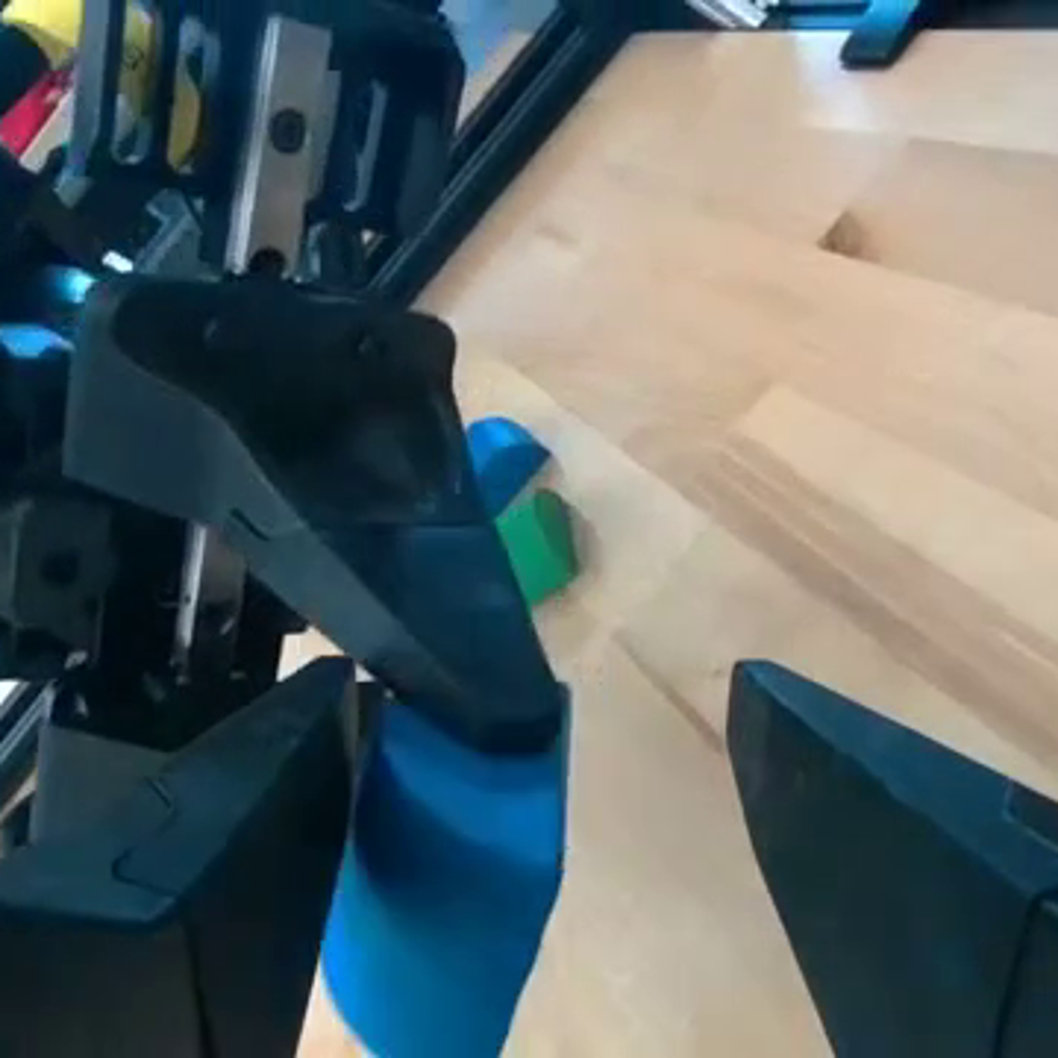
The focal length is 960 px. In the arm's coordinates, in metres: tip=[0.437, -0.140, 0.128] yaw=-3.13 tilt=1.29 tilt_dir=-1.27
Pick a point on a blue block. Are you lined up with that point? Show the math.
Blue block: pixel (445, 897)
Going straight down, the gripper lands at: (556, 704)
Error right in the picture ≈ -0.009 m
Error up in the picture ≈ -0.023 m
Picture right, in the arm's axes = (cos(yaw), sin(yaw)) = (cos(-3.13), sin(-3.13)) = (-1.000, -0.012)
Picture up, in the arm's axes = (-sin(yaw), cos(yaw)) = (0.012, -1.000)
Move = error right * picture right + error up * picture up = -0.009 * (-1.000, -0.012) + (-0.023) * (0.012, -1.000) = (0.009, 0.023) m
New position = tip + move = (0.437, -0.140) + (0.009, 0.023) = (0.446, -0.117) m
Distance to move = sqrt(0.009^2 + 0.023^2) = 0.025 m
Lined up (within 0.02 m)? 0.025 >= 0.02, so no
